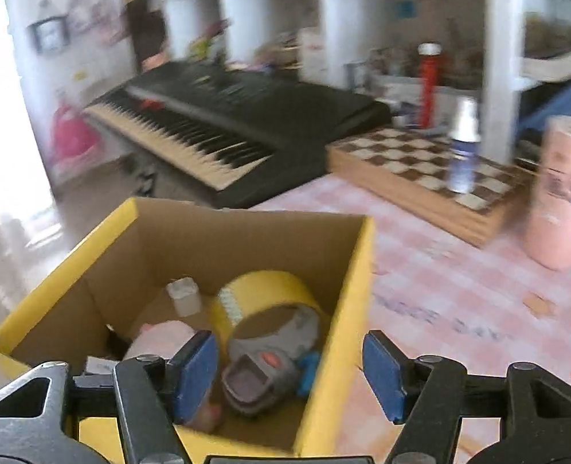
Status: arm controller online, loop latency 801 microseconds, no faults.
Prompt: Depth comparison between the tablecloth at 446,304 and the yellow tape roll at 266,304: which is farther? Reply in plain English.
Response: The tablecloth.

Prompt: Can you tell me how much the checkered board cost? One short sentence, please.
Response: I can't tell its price from a photo.

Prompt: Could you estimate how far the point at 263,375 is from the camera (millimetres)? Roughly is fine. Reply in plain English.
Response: Maybe 308 mm.

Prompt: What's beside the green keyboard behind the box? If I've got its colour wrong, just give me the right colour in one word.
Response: Black

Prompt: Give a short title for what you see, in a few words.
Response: Open box on a cluttered table

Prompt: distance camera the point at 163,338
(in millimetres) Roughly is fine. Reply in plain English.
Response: Roughly 315 mm from the viewpoint.

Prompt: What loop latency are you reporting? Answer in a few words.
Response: 801 microseconds

